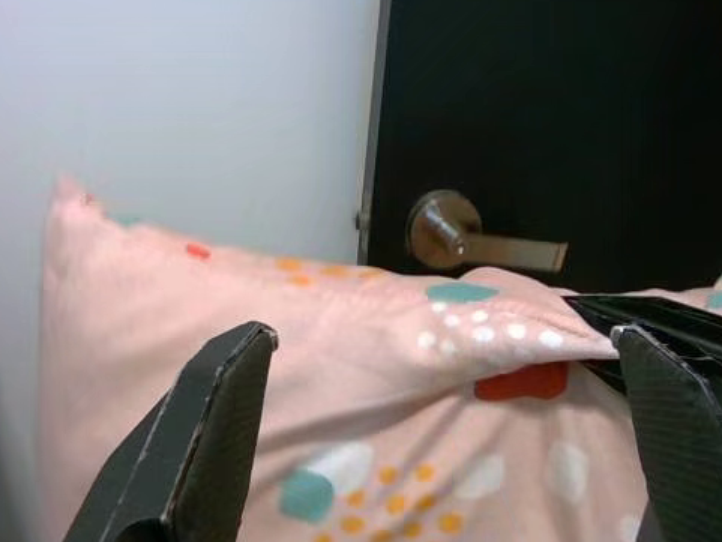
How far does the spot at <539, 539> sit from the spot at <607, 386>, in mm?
73 millimeters
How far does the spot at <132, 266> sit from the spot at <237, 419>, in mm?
196 millimeters
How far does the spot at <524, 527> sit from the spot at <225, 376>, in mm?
212 millimeters
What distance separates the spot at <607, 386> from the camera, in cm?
23.6 centimeters
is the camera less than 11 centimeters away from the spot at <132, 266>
no
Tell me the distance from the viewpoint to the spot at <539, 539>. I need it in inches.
10.0 inches
